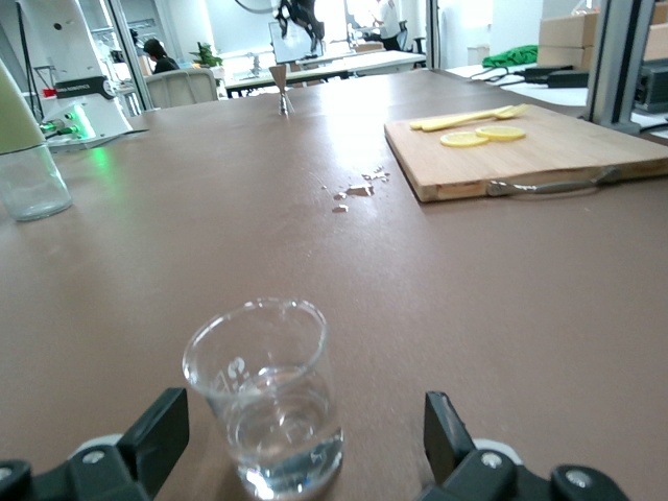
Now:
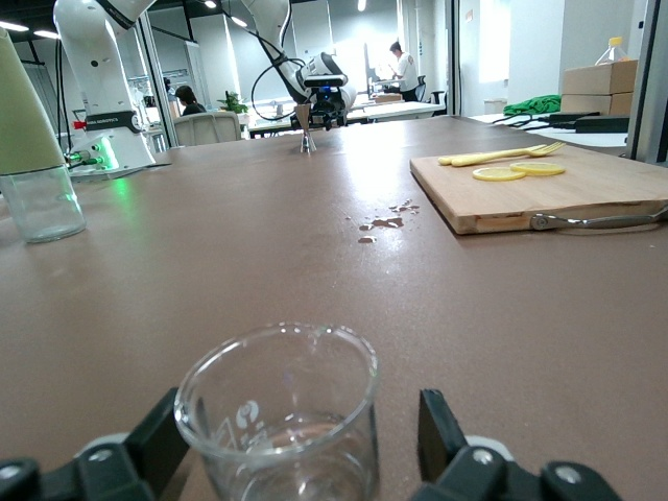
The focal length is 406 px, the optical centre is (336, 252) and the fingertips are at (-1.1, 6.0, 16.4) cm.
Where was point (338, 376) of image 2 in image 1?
[302, 336]
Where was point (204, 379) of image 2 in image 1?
[201, 346]
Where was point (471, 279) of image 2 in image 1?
[429, 245]
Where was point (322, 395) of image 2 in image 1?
[291, 350]
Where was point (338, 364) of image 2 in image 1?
[302, 328]
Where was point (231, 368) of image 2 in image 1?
[220, 337]
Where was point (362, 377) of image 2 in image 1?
[317, 335]
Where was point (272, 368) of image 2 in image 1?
[252, 334]
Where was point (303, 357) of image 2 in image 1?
[275, 324]
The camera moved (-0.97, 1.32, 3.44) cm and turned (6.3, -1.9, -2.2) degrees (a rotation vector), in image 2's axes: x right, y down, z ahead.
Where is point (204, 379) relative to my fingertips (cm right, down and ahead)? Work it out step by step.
Same point in image 1: (201, 346)
Lens distortion: small
Corrected for the turn = (201, 346) rotated by (-6.3, 1.9, 2.2) degrees = (207, 388)
Disparity in y = 388 - 379 = 9 px, too small to triangulate
Estimated depth ≈ 15.5 cm
Right of the camera = (x - centre x) × depth / focal length = (204 - 336) × 15.5 / 406 = -5.0 cm
Down from the camera = (y - centre y) × depth / focal length = (379 - 252) × 15.5 / 406 = 4.8 cm
From the fingertips = (right, down, depth) - fingertips = (-5.0, 4.8, 15.5) - (-1.1, 6.0, 16.4) = (-3.9, -1.2, -0.9) cm
Would the fingertips close on that exact spot? maybe
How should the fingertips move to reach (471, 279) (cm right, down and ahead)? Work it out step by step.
Same point in image 1: (429, 245)
Lens distortion: small
Corrected for the turn = (429, 245) rotated by (-6.3, 1.9, 2.2) degrees = (443, 294)
Disparity in x = 443 - 471 = -28 px
Pixels from centre = 443 - 336 = 107 px
Depth = (focal length × move right - pixels from centre × move ahead) / disparity = (406 × (-0.97) - 107 × 3.44) / (-28) = (-393.82 - 368.08) / (-28) = -761.9 / (-28) = 27.2 cm
Right of the camera = (x - centre x) × depth / focal length = (471 - 336) × 27.2 / 406 = 9.0 cm
Down from the camera = (y - centre y) × depth / focal length = (279 - 252) × 27.2 / 406 = 1.8 cm
From the fingertips = (right, down, depth) - fingertips = (9.0, 1.8, 27.2) - (-1.1, 6.0, 16.4) = (10.1, -4.2, 10.8) cm
Would the fingertips close on that exact spot? no
